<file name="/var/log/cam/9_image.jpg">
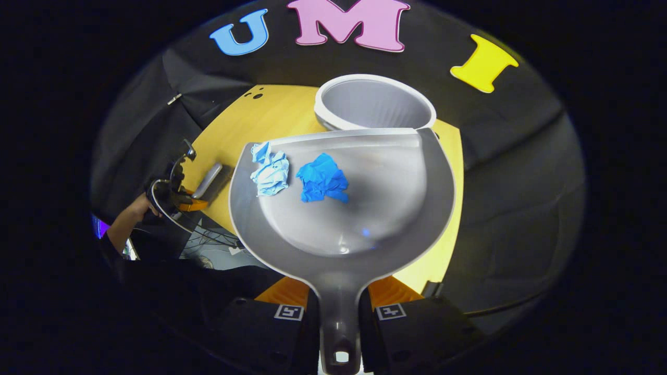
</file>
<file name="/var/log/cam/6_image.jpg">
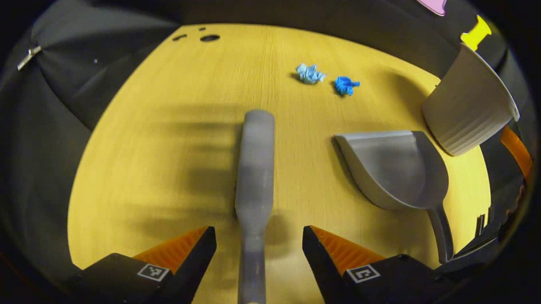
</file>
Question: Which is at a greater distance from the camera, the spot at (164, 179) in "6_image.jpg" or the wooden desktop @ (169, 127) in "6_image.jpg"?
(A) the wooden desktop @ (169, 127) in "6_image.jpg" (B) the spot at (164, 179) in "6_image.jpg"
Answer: (A)

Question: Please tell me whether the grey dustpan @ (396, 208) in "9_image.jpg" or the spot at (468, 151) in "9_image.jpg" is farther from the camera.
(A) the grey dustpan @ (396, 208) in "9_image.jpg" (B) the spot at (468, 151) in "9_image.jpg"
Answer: (B)

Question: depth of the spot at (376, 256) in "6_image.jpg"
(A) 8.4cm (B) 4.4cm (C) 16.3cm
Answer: (A)

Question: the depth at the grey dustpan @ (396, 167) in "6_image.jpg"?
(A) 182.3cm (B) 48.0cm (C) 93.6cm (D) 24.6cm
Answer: (D)

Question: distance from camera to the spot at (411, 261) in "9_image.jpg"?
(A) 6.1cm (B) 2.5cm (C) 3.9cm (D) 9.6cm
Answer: (D)

